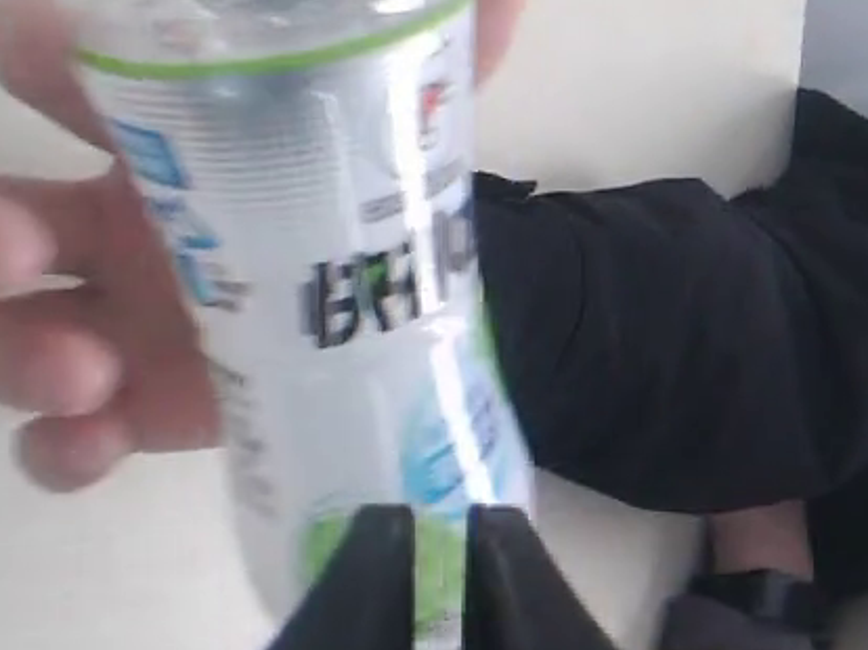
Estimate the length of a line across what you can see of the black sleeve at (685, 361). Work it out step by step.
True size ≈ 14.8 cm
Edges: (681, 510), (692, 181)
Size in pixels = sqrt((692 - 681)^2 + (510 - 181)^2) = 329 px
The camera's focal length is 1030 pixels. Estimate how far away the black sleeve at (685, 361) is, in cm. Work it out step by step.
Distance from the camera = focal length * true size / size in pixels = 1030 * 14.8 / 329 = 46.3 cm
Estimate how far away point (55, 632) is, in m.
0.30
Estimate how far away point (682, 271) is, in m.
0.42
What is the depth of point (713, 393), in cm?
44.3
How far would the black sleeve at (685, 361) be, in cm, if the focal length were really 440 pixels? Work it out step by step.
Distance from the camera = focal length * true size / size in pixels = 440 * 14.8 / 329 = 19.8 cm
